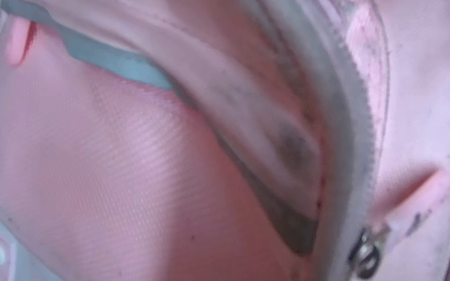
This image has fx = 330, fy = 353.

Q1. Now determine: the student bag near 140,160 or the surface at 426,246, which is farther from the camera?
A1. The student bag near 140,160.

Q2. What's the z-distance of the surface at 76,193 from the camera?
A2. ~6.2 inches.

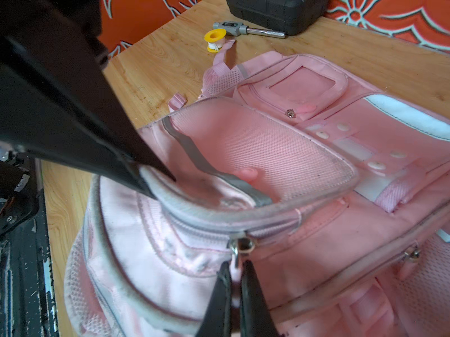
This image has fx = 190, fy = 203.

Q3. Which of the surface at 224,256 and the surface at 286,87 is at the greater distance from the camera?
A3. The surface at 286,87.

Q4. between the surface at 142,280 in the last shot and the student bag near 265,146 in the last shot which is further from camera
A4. The student bag near 265,146 in the last shot.

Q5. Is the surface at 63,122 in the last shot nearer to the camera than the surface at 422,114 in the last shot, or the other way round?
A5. The surface at 63,122 in the last shot.

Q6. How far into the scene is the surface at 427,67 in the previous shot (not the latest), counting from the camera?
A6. ~2.9 inches.

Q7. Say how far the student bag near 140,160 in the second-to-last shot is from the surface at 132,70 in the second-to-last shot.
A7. ~1.2 inches.

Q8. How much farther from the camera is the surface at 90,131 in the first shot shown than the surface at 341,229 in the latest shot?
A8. 1.3 inches.

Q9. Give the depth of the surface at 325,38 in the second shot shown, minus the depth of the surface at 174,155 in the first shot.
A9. 10.9 inches.

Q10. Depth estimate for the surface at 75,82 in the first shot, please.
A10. ~6.1 inches.

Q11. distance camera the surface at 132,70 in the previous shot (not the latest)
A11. ~4.6 inches.

